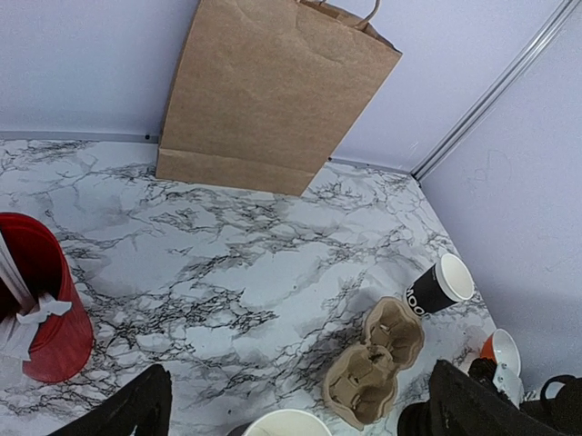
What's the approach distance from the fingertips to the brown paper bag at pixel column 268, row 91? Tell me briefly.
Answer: 33.0 cm forward.
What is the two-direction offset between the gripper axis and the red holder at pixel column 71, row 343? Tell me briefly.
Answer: The gripper should go 19.1 cm left and 8.7 cm down.
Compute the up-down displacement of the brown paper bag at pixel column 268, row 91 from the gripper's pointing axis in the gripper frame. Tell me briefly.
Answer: Offset is 8.8 cm up.
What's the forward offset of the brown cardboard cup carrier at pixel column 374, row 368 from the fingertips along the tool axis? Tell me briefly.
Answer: Looks like 19.3 cm.
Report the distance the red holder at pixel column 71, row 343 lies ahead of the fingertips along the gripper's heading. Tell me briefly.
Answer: Approx. 7.4 cm.
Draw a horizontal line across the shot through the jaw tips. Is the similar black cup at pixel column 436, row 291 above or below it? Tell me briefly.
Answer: The similar black cup at pixel column 436, row 291 appears above the jaw tips in the shot.
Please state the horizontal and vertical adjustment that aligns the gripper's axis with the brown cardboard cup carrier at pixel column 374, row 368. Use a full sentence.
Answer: It's 10.1 cm right and 24.0 cm down in the gripper's frame.
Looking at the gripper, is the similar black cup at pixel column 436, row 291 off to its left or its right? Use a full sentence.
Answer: For the similar black cup at pixel column 436, row 291, it's right.
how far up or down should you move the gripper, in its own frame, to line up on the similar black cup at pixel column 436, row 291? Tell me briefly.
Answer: The gripper should go 20.1 cm down.
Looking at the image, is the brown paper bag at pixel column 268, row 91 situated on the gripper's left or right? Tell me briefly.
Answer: Left, I think.
